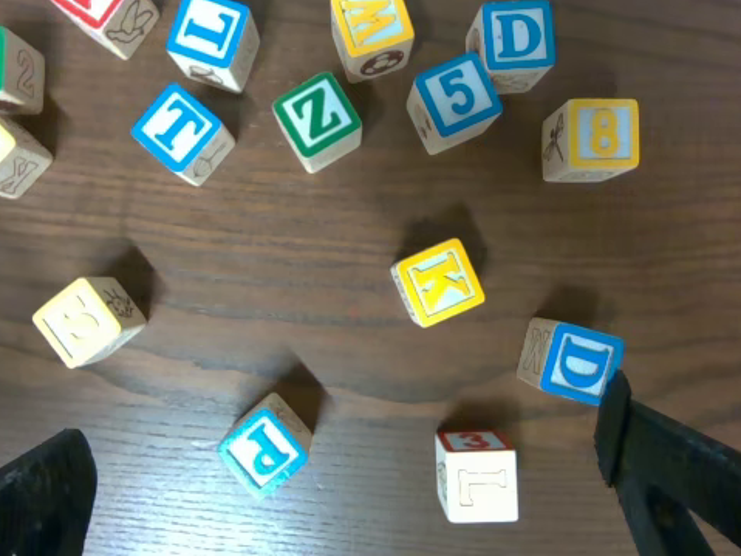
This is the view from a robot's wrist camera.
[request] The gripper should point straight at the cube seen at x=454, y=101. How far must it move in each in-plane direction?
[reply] right: 51 mm, up: 49 mm
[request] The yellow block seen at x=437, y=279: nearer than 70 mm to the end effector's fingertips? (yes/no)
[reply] no
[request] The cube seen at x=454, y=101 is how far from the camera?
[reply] 216 mm
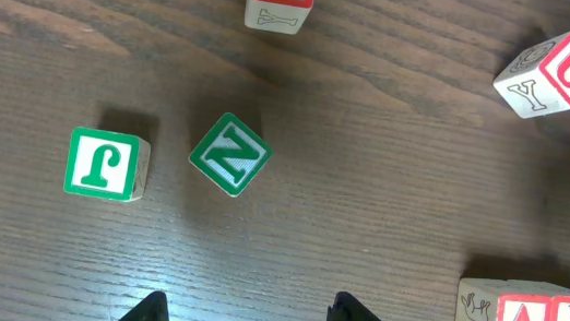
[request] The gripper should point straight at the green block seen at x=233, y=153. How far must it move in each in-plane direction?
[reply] left: 5 mm, up: 14 mm
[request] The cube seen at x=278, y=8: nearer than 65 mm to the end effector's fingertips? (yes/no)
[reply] no
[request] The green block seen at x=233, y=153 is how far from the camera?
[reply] 164 mm
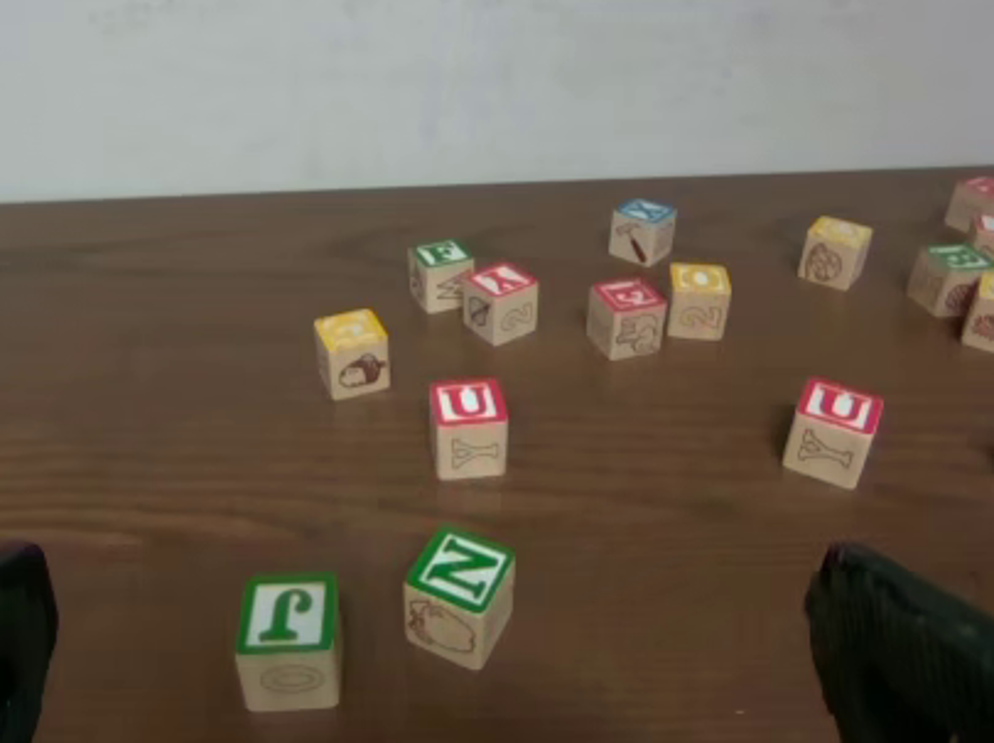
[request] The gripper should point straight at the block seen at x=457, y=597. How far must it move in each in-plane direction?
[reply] right: 11 mm, down: 124 mm
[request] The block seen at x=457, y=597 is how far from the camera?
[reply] 256 mm
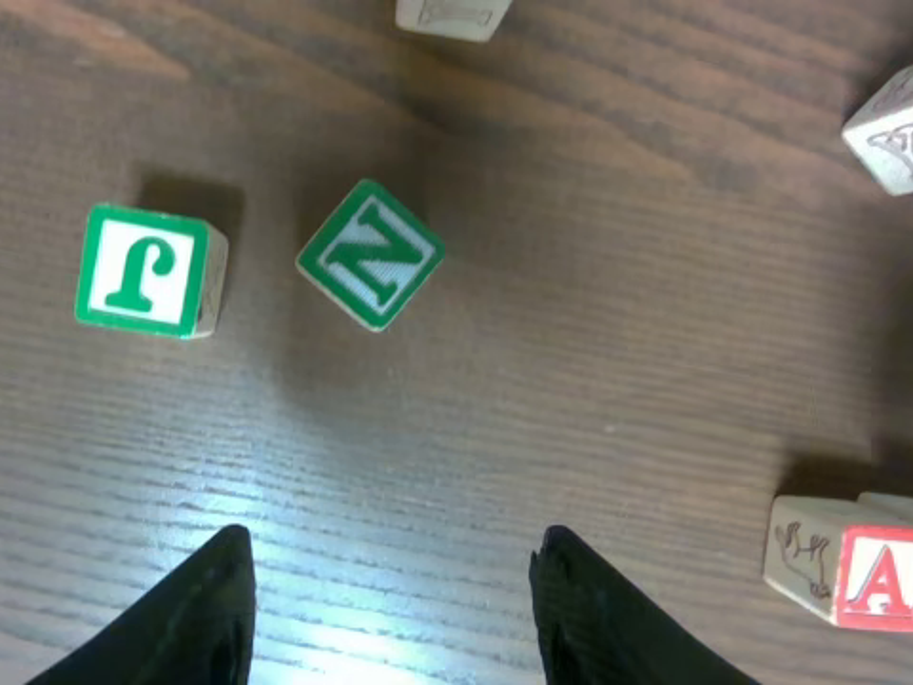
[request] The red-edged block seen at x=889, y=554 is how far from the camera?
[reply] 177 mm
